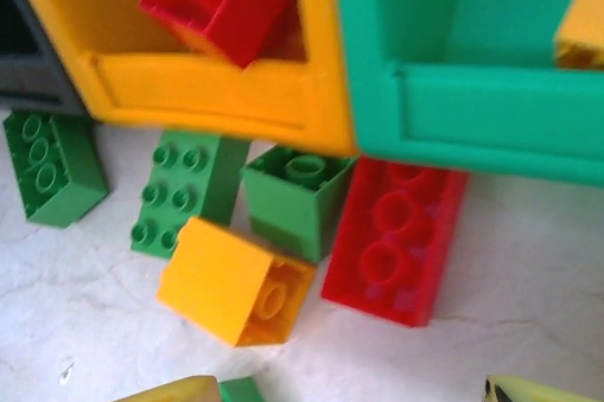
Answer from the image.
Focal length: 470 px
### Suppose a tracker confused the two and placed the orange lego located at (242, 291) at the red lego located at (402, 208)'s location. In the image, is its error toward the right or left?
right

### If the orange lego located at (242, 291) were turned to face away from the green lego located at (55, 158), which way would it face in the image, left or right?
right

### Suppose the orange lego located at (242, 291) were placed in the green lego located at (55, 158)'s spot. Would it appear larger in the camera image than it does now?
no

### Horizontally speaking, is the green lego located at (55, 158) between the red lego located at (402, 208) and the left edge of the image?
yes

